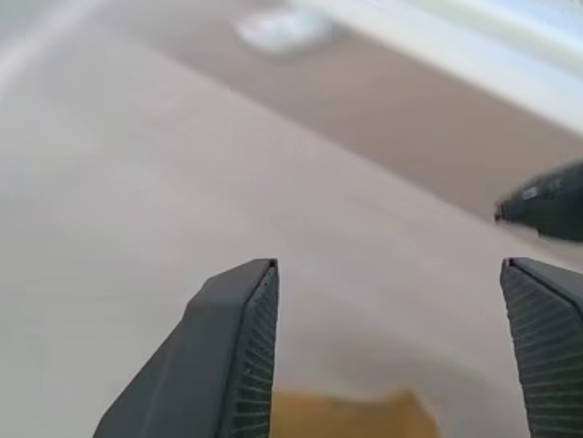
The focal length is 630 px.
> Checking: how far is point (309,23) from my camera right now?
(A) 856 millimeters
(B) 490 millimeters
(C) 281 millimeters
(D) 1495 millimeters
(B) 490 millimeters
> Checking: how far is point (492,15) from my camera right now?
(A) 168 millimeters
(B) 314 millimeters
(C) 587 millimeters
(B) 314 millimeters
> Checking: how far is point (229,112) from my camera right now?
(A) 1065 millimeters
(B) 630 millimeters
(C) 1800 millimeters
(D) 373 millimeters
(D) 373 millimeters
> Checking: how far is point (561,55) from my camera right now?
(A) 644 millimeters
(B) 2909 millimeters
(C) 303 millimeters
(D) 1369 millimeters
(C) 303 millimeters
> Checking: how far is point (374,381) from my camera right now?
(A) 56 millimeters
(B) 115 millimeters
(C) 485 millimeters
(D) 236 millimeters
(D) 236 millimeters
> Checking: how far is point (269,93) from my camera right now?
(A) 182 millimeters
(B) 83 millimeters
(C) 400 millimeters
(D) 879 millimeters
(C) 400 millimeters
